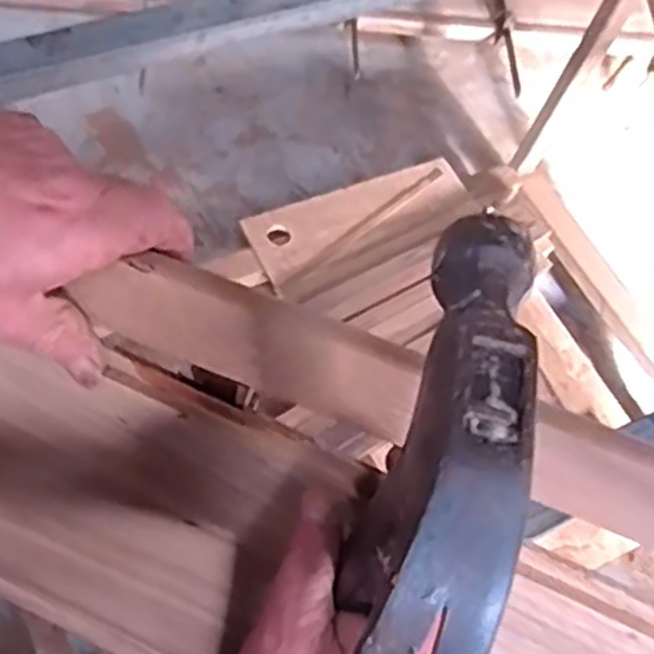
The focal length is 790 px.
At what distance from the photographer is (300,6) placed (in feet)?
3.16

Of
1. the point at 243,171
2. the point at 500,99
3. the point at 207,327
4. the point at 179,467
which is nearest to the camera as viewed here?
the point at 207,327

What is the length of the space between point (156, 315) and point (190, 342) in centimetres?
1.8

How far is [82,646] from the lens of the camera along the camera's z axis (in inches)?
22.12

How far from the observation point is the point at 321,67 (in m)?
1.91

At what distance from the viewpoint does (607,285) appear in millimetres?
1630

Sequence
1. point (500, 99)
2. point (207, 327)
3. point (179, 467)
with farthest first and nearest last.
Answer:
point (500, 99) > point (179, 467) > point (207, 327)

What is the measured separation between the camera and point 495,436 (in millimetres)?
193

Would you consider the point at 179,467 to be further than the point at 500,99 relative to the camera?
No

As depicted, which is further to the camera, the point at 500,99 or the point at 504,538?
the point at 500,99

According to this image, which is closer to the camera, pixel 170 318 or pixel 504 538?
pixel 504 538

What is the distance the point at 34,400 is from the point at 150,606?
17.0cm

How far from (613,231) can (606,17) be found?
61.0 cm

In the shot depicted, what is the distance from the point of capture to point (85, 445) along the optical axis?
1.276 feet

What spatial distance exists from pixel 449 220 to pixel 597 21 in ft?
1.24

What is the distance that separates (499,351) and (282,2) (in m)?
0.84

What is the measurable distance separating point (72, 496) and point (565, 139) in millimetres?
1801

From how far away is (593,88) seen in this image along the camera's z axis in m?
2.09

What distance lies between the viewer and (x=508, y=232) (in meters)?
0.24

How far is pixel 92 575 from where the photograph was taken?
478mm

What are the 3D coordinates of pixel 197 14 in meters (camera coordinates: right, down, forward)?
(-0.148, -0.352, 0.922)

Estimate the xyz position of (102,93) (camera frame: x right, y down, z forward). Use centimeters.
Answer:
(-50.1, -51.5, 176.6)

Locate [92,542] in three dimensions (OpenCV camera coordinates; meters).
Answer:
(-0.140, 0.129, 0.455)
